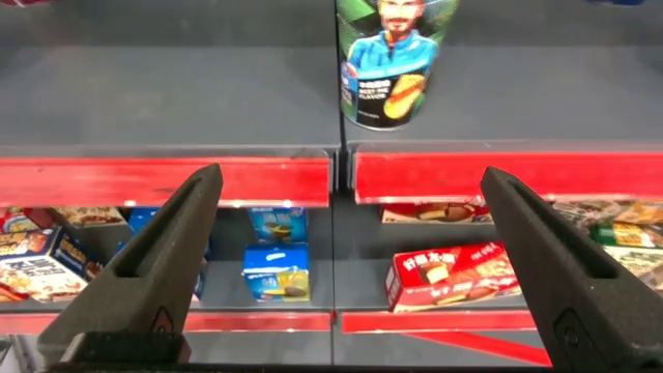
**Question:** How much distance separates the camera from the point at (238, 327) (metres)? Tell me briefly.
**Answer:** The point at (238, 327) lies at roughly 0.57 m from the camera.

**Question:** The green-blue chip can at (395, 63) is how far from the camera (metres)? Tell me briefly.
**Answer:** The distance from the camera to the green-blue chip can at (395, 63) is 0.22 m.

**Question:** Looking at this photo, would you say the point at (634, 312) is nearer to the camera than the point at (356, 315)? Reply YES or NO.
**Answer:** YES

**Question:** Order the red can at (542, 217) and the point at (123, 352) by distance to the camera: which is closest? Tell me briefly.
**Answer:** This photo doesn't show any red can.

